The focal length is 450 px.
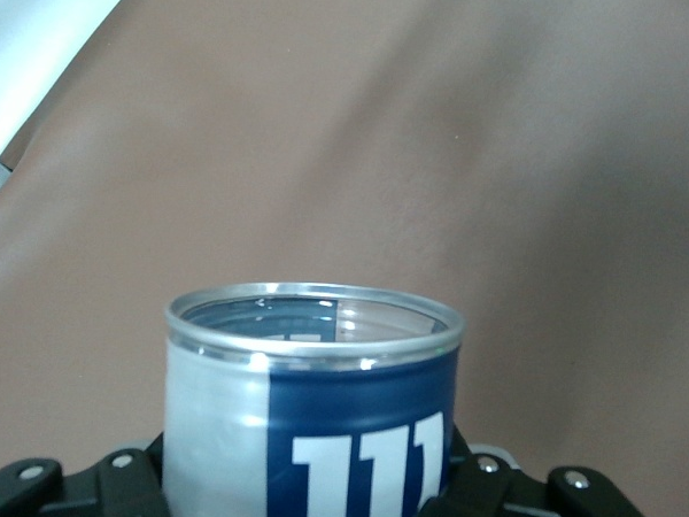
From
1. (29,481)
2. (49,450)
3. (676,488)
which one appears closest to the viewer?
(29,481)

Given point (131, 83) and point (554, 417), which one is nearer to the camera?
point (554, 417)

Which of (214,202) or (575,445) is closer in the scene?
(575,445)

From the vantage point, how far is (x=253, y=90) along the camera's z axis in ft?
1.429

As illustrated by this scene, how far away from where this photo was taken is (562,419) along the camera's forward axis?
1.110ft

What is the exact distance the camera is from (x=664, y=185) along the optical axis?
0.369 metres

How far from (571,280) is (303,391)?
32.7 centimetres

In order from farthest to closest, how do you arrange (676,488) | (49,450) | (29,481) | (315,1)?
1. (315,1)
2. (49,450)
3. (676,488)
4. (29,481)

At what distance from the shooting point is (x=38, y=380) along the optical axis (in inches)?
15.67

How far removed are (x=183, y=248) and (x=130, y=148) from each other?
121 mm

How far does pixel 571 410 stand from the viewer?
339 mm

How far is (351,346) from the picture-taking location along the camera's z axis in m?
0.099

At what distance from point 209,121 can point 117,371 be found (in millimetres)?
247

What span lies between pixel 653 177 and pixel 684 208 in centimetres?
3.5

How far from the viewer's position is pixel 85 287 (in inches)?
16.17

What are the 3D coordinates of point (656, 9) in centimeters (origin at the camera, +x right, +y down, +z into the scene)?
(28.6, -22.8, 40.4)

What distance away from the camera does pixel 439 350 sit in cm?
12.1

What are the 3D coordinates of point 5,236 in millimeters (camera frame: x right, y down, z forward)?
(-327, -22, 427)

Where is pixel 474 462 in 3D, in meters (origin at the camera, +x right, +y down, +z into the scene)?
(0.035, 0.055, 0.118)

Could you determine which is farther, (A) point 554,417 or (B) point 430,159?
(B) point 430,159

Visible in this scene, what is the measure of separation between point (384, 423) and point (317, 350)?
25 millimetres

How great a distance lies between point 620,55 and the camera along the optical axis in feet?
1.308

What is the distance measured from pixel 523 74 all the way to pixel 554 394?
11.13 inches
